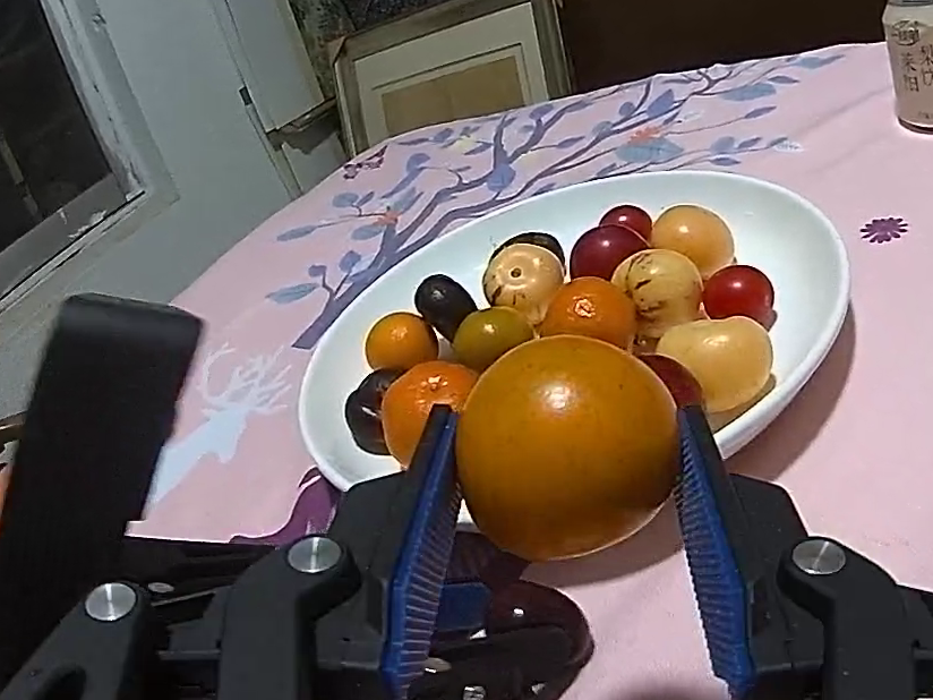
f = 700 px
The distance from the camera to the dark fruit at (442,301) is 32.1 centimetres.
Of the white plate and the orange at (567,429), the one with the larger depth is the white plate.
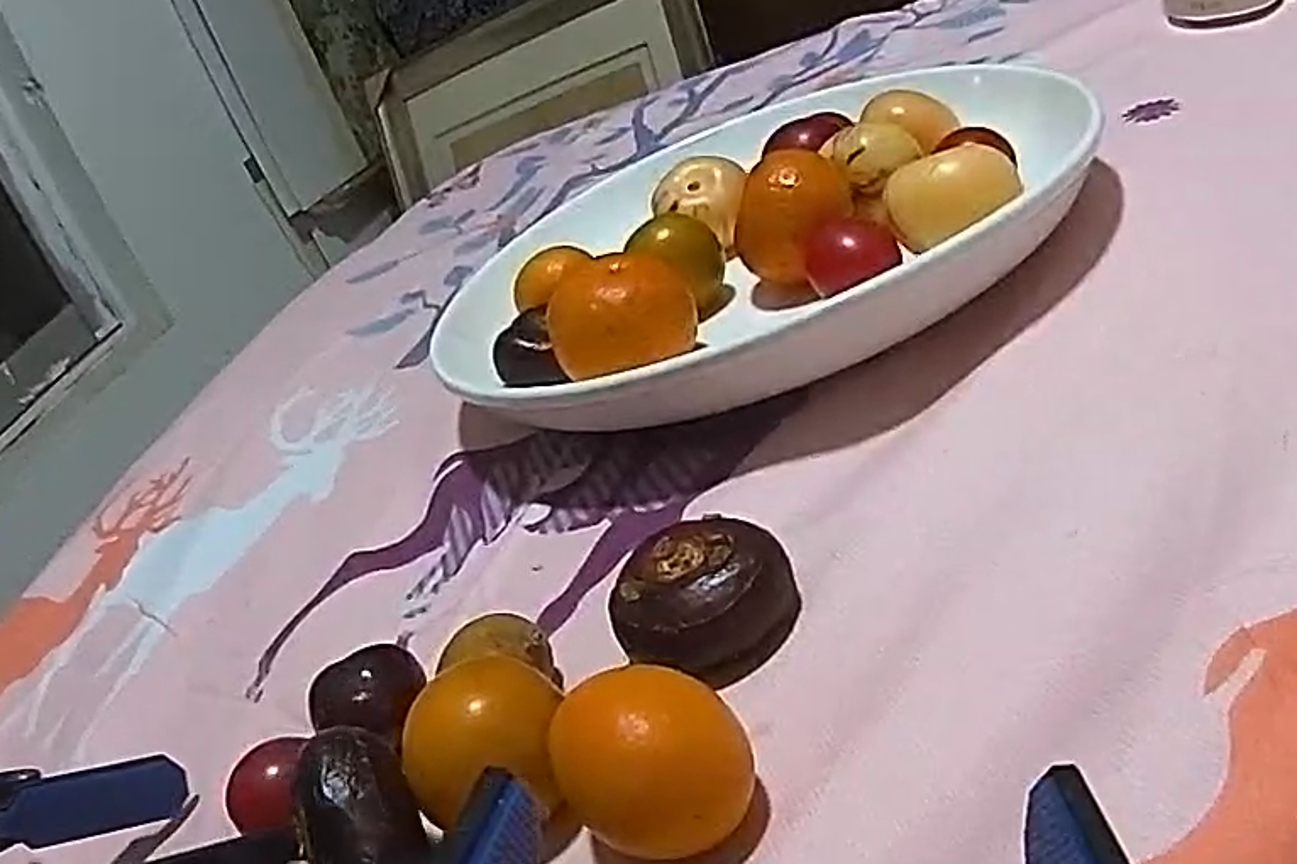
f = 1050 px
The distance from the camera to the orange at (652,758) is 17.5 centimetres.
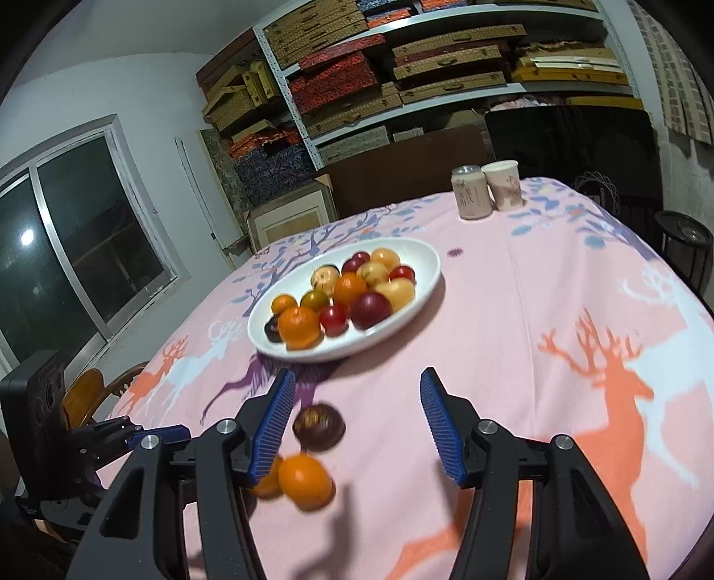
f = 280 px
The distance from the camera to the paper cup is 38.8 centimetres.
